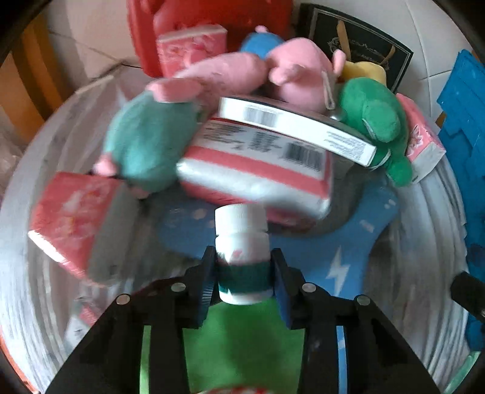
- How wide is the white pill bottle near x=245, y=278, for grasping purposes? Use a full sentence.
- The width of the white pill bottle near x=245, y=278 is 2.9 centimeters.
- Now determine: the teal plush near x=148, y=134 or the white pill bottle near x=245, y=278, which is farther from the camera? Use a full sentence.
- Between the teal plush near x=148, y=134 and the white pill bottle near x=245, y=278, the one lying at greater depth is the teal plush.
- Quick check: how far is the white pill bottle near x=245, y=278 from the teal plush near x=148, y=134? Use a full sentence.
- In the real scene, the white pill bottle near x=245, y=278 and the teal plush near x=148, y=134 are separated by 11.8 centimeters, point to point.
